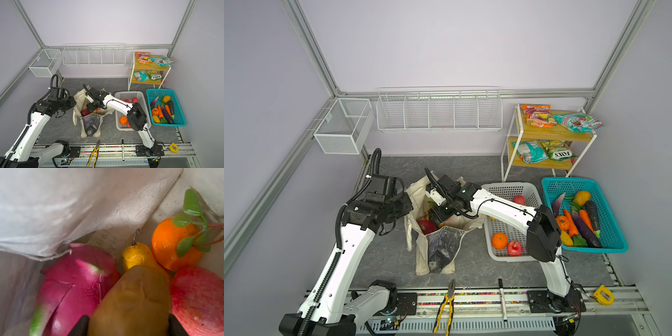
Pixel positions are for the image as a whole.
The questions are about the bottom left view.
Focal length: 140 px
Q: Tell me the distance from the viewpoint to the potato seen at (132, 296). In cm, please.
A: About 8.4 cm
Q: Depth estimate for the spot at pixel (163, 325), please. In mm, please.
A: About 81 mm
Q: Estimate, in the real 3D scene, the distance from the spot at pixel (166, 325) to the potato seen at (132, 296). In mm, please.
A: About 26 mm
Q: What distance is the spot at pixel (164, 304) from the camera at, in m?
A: About 0.088 m
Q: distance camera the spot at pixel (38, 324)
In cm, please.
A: About 11.9 cm
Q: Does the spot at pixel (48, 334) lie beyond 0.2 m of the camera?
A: No
